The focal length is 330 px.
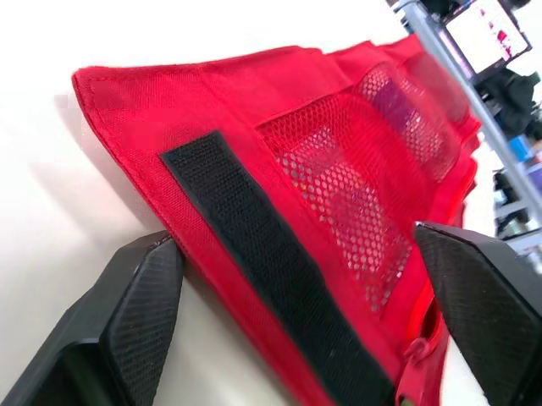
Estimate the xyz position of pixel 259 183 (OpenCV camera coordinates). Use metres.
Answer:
(-0.005, -0.007, 0.112)

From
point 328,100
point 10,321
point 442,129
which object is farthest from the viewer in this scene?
point 442,129

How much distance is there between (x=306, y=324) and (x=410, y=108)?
17.2cm

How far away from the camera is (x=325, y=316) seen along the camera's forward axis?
0.11 m

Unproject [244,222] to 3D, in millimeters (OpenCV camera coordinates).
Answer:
(-9, 5, 101)

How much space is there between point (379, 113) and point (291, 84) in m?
0.07

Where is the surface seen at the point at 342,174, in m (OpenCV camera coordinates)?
(0.031, -0.013, 0.147)

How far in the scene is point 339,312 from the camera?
0.360 ft

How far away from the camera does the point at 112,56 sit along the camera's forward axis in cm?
11.0

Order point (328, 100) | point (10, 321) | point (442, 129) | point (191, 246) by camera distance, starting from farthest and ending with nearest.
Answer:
point (442, 129), point (328, 100), point (191, 246), point (10, 321)

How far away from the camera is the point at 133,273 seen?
2.75 inches

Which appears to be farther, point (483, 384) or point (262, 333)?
point (262, 333)

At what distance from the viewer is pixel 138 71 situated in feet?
0.34

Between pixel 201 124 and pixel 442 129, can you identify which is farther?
pixel 442 129

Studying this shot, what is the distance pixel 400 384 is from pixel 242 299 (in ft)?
0.21

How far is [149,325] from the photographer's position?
7.1 cm

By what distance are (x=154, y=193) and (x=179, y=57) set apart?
2.64 inches

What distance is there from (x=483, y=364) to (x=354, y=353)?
0.04 meters

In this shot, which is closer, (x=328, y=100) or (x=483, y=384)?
(x=483, y=384)

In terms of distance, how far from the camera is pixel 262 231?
10.4 cm

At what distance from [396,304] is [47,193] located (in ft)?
0.41

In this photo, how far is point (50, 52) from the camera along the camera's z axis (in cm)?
9.8

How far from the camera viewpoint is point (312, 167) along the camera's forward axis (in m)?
0.14
